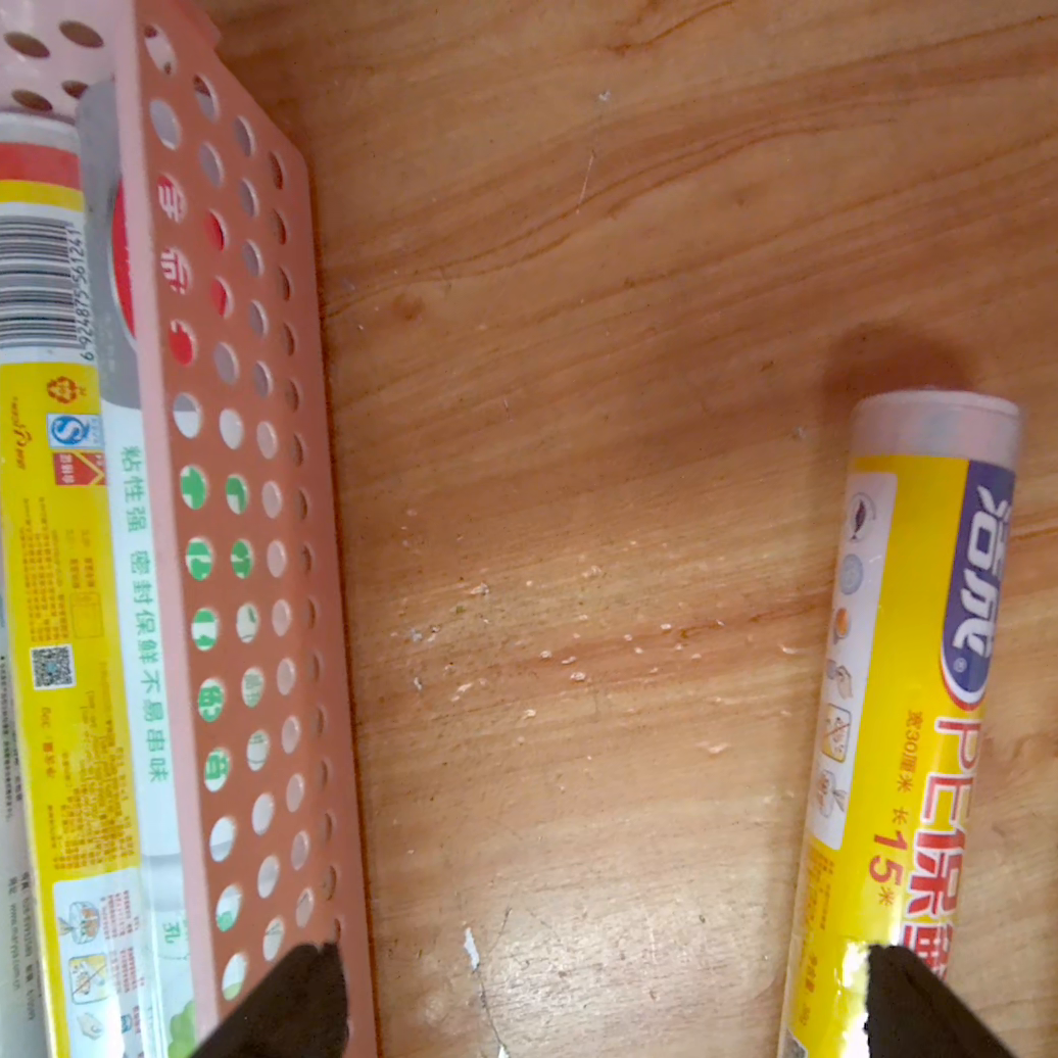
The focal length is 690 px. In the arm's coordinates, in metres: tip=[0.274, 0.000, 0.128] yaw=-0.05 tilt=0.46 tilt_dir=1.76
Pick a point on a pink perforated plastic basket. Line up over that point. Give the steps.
Pink perforated plastic basket: at (224, 252)
Going straight down, the gripper lands at: (665, 768)
Error right in the image: about -0.106 m
Error up in the image: about 0.128 m
Image right, in the arm's axes = (cos(yaw), sin(yaw)) = (cos(-0.05), sin(-0.05)) = (0.999, -0.050)
Image up, in the arm's axes = (-sin(yaw), cos(yaw)) = (0.050, 0.999)
Move = error right * image right + error up * image up = -0.106 * (0.999, -0.050) + 0.128 * (0.050, 0.999) = (-0.099, 0.133) m
Target = tip + move = (0.274, 0.000) + (-0.099, 0.133) = (0.175, 0.133) m
Distance to move = sqrt((-0.099)^2 + 0.133^2) = 0.166 m
Already lined up (within 0.02 m)? 0.166 >= 0.02, so no
